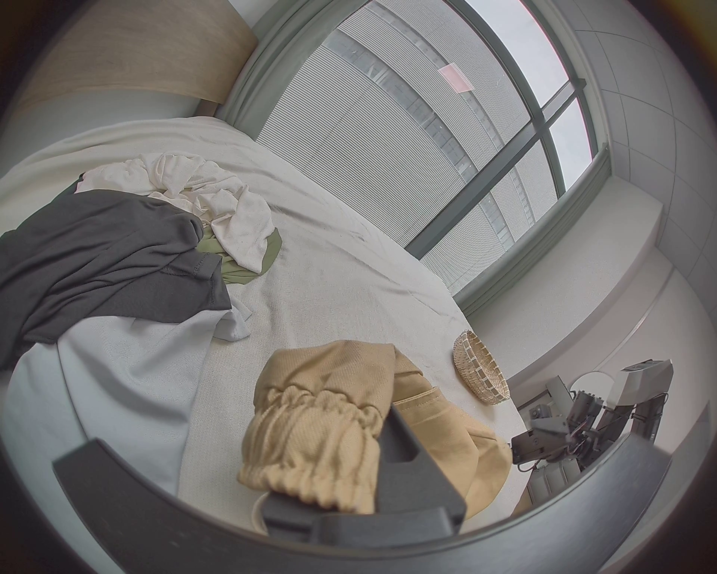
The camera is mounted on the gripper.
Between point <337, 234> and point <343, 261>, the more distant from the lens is point <337, 234>.
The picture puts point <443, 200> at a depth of 51.8 in.
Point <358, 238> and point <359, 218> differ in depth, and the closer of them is point <358, 238>.
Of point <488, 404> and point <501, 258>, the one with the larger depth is point <501, 258>.
